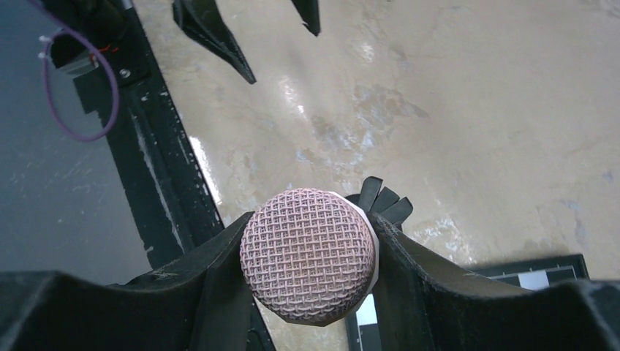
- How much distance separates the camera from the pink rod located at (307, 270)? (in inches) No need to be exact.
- about 4 inches
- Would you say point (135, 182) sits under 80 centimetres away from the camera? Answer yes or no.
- yes
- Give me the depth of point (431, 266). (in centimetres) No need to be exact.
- about 8 centimetres
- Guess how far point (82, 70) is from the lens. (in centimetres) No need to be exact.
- about 50 centimetres
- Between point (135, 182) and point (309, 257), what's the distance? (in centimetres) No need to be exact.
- about 44 centimetres
